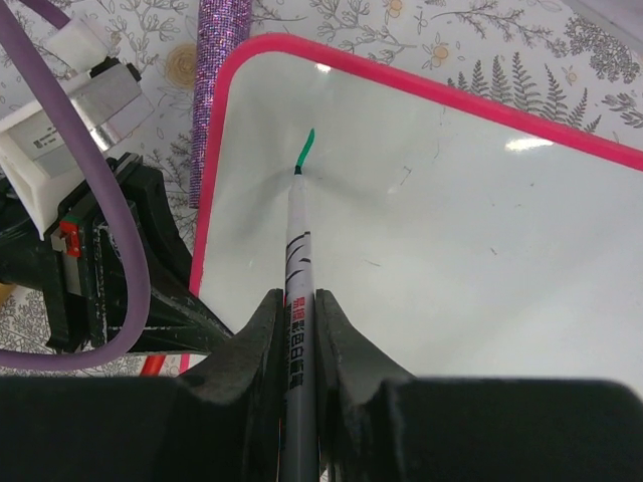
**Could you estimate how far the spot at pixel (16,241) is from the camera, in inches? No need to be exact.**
~8 in

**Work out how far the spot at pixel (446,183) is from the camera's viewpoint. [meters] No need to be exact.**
~0.18 m

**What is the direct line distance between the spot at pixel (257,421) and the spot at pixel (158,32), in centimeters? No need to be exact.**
~38 cm

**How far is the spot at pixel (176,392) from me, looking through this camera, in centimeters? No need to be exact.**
~4 cm

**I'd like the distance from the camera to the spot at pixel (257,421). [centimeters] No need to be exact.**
~6 cm

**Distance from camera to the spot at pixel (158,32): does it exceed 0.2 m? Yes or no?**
yes

